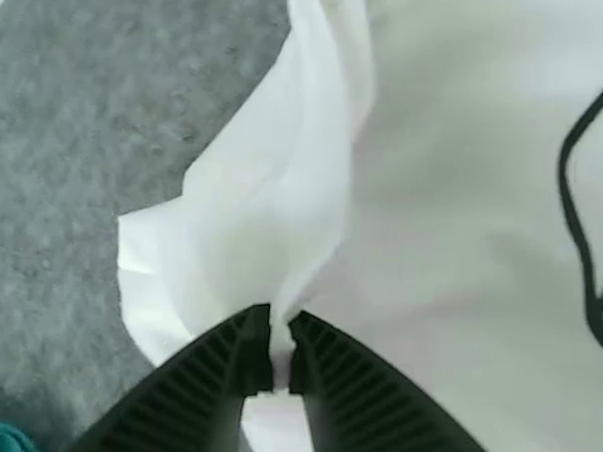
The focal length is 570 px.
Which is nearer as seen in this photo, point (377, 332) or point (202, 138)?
point (377, 332)

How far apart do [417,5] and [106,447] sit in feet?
0.460

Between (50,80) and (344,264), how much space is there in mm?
147

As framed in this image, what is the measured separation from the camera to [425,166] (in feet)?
0.527

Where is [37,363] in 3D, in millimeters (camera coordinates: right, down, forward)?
(-101, 53, 219)

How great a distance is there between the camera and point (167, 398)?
98 mm

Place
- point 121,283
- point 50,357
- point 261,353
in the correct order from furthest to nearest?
point 50,357
point 121,283
point 261,353

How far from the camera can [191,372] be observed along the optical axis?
0.105m

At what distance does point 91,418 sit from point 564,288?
6.56 inches

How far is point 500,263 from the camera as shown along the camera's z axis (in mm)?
151

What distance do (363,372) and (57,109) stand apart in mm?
176

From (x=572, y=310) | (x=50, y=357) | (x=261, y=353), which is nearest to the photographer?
(x=261, y=353)

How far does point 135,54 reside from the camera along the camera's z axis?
21.3 cm

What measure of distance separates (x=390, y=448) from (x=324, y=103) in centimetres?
10.3

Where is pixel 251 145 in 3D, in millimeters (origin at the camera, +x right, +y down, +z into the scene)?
(-15, -25, 176)

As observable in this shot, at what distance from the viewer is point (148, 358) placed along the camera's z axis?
0.187m

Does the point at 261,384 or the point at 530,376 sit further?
the point at 530,376

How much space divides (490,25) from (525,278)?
7.0 cm

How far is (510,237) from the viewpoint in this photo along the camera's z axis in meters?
0.151

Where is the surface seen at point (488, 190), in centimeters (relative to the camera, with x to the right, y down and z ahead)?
(5.1, -1.0, 15.4)

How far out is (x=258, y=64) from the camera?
19.3 centimetres

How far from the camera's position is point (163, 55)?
208mm

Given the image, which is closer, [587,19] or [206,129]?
[587,19]
